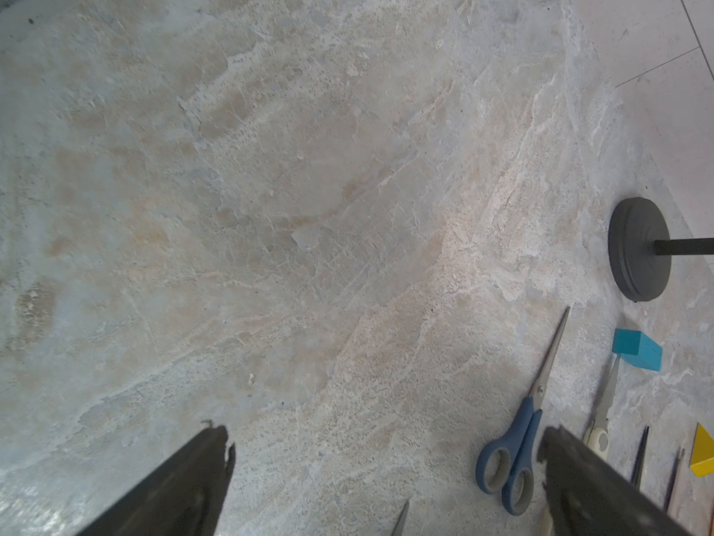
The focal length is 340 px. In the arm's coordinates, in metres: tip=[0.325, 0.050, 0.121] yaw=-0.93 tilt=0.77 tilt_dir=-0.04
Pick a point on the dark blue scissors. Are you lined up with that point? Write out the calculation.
Dark blue scissors: pixel (512, 446)
Spot straight below the gripper: (285, 365)
Error right in the picture: about 0.175 m
Error up in the picture: about -0.077 m
Picture right, in the arm's axes = (cos(yaw), sin(yaw)) = (cos(-0.93), sin(-0.93)) = (0.598, -0.802)
Picture up, in the arm's axes = (-sin(yaw), cos(yaw)) = (0.802, 0.598)
Move = error right * picture right + error up * picture up = 0.175 * (0.598, -0.802) + (-0.077) * (0.802, 0.598) = (0.043, -0.186) m
Target = tip + move = (0.325, 0.050) + (0.043, -0.186) = (0.368, -0.136) m
Length of the move = sqrt(0.043^2 + (-0.186)^2) = 0.191 m
Lined up (within 0.02 m)? 0.191 >= 0.02, so no
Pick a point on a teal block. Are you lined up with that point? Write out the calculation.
Teal block: pixel (636, 346)
Spot straight below the gripper: (285, 365)
Error right in the picture: about 0.344 m
Error up in the picture: about -0.017 m, after correcting for the viewing angle (in raw pixels, the point is above the landing spot)
Picture right, in the arm's axes = (cos(yaw), sin(yaw)) = (cos(-0.93), sin(-0.93)) = (0.598, -0.802)
Picture up, in the arm's axes = (-sin(yaw), cos(yaw)) = (0.802, 0.598)
Move = error right * picture right + error up * picture up = 0.344 * (0.598, -0.802) + (-0.017) * (0.802, 0.598) = (0.192, -0.286) m
Target = tip + move = (0.325, 0.050) + (0.192, -0.286) = (0.517, -0.236) m
Length of the move = sqrt(0.192^2 + (-0.286)^2) = 0.344 m
Lined up (within 0.02 m)? 0.344 >= 0.02, so no
